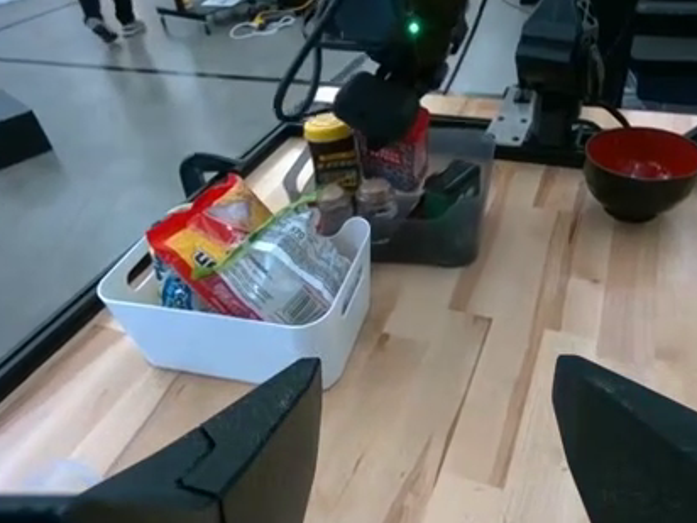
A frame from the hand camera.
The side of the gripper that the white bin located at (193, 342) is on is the left.
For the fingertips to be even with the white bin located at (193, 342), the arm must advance 28.5 cm.
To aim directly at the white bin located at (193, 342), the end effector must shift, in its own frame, down.
